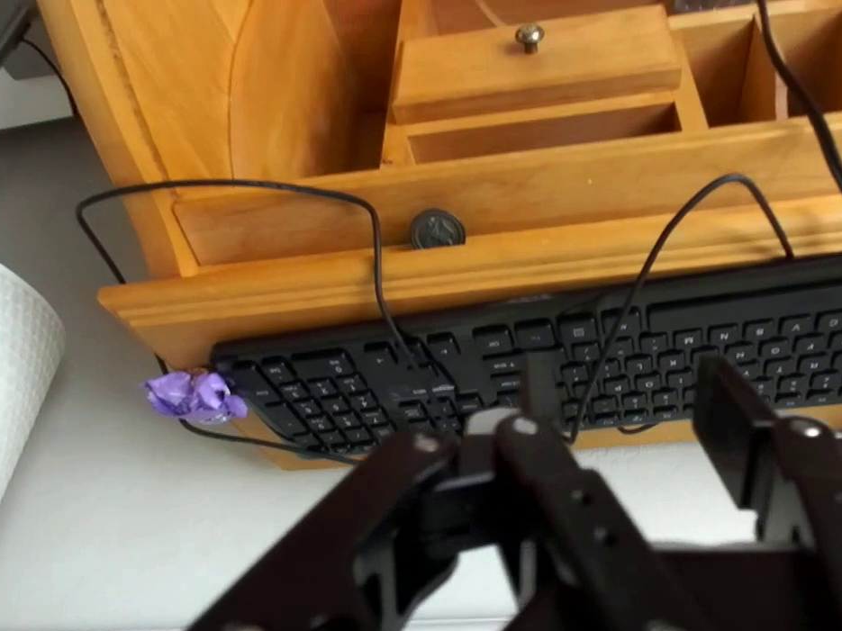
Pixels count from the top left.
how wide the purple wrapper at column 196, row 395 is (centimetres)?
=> 3.0 cm.
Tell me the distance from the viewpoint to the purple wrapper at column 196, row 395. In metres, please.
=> 0.391 m.
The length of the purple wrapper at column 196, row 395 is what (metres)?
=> 0.062 m.
